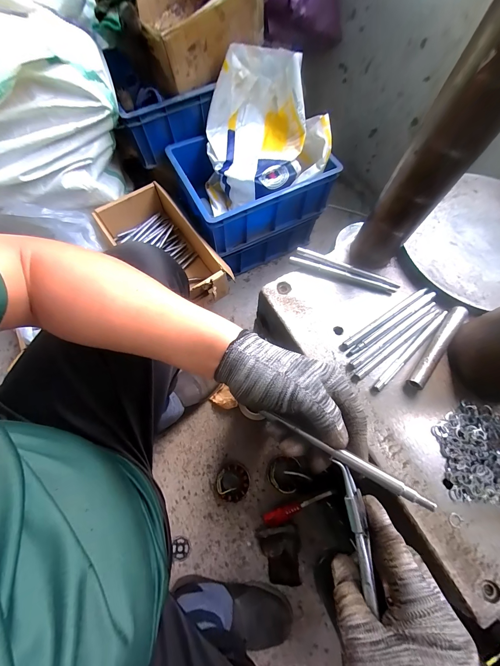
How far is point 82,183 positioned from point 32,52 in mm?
230

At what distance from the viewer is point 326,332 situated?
1.268 ft

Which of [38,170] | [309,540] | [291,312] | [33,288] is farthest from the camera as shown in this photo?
[309,540]

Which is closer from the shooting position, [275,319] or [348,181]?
[275,319]

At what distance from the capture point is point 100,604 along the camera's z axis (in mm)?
228

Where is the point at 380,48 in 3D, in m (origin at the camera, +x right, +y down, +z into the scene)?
(0.373, -0.816, 0.773)

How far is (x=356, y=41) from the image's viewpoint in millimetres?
813

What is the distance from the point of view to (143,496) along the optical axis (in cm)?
34.3

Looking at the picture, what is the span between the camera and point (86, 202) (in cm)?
71.0

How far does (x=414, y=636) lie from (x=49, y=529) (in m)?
0.282

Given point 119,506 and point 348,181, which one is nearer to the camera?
point 119,506

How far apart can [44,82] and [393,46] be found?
882 millimetres

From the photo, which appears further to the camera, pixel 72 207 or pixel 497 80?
pixel 72 207

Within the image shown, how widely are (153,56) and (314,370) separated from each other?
0.768 metres

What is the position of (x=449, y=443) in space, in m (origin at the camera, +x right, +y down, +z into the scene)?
(0.246, 0.137, 0.332)

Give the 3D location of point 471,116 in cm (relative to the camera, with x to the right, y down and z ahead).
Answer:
(18.6, -18.2, 22.7)

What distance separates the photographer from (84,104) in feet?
1.873

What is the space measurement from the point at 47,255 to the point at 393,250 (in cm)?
42.6

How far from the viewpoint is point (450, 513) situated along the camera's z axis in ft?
1.029

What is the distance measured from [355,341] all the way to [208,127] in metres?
0.697

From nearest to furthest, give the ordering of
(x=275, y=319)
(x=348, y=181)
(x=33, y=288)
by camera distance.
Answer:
(x=33, y=288)
(x=275, y=319)
(x=348, y=181)

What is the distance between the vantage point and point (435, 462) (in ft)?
1.081

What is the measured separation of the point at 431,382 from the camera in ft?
1.190
